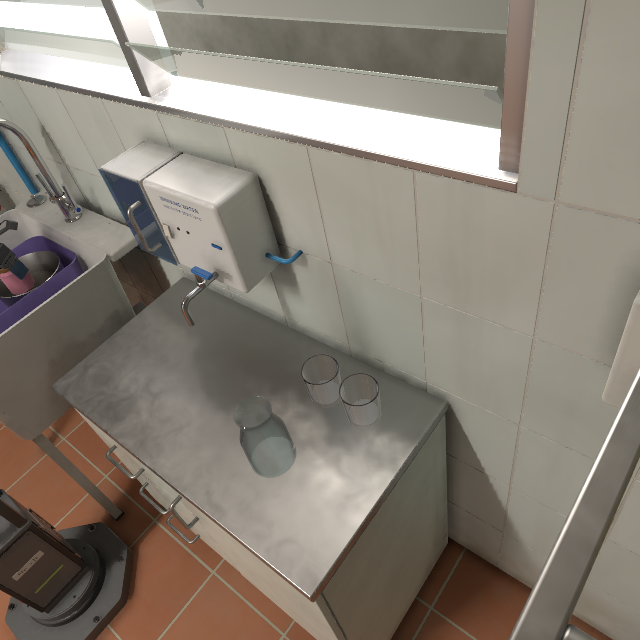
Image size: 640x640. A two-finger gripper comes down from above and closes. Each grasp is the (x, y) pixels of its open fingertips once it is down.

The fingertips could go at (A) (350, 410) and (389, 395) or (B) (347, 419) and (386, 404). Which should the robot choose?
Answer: B

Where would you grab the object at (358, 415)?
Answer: [[343, 417], [386, 403]]

